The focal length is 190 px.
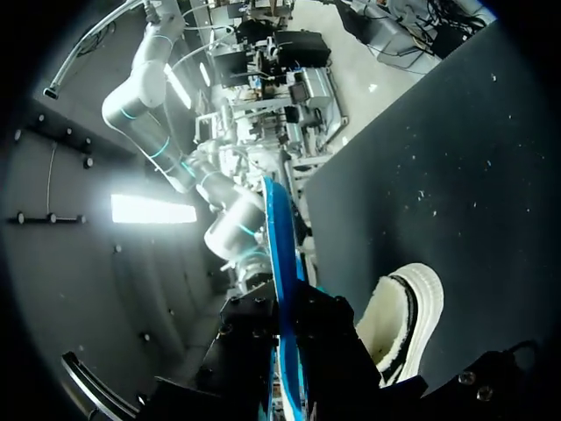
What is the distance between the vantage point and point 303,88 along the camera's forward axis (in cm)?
152.4

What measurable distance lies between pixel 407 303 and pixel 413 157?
0.471 ft

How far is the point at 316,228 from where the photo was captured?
0.642 meters

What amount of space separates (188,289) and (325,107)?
4224 mm

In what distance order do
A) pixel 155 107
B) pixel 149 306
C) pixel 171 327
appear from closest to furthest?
pixel 155 107 → pixel 149 306 → pixel 171 327

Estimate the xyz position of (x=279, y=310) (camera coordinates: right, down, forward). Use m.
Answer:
(-0.003, 0.048, 0.085)

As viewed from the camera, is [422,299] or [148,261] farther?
[148,261]

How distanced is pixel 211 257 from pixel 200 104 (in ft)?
13.917

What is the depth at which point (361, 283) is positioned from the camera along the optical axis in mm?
326

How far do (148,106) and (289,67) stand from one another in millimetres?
1932

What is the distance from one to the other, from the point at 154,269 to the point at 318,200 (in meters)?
3.161

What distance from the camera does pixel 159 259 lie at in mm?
2666

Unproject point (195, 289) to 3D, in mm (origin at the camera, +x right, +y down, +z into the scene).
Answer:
(-2169, 1770, 3806)

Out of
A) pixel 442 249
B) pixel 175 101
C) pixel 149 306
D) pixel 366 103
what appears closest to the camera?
pixel 442 249

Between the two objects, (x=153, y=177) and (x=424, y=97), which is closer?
(x=424, y=97)

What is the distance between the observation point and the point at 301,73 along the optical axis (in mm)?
1559

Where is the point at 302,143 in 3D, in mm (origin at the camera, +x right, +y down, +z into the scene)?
(299, -1269, 3077)

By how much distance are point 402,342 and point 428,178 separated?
0.158m

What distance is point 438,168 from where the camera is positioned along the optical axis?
12.0 centimetres

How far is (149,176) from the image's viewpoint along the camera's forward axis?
240.6cm

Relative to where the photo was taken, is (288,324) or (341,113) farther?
(341,113)

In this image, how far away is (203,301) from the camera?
411.7 cm

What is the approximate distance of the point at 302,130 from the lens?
303.6 centimetres
